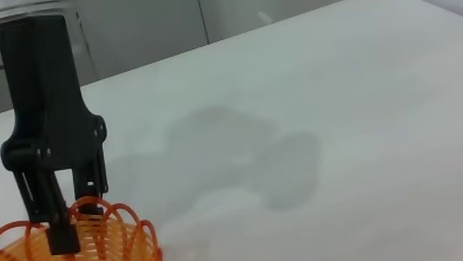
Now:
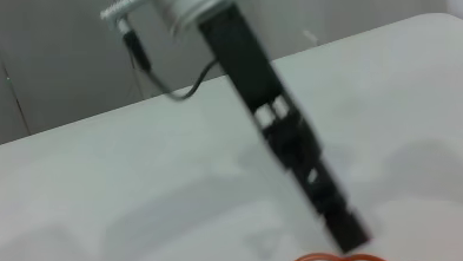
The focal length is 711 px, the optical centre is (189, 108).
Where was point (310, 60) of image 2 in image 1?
[258, 38]
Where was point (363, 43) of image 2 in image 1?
[311, 19]
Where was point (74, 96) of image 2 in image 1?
hidden
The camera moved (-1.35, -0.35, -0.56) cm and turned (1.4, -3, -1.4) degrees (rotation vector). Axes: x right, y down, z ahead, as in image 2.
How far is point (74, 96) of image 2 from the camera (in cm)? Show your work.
In image 1: hidden, so can't triangulate
Depth: about 183.9 cm
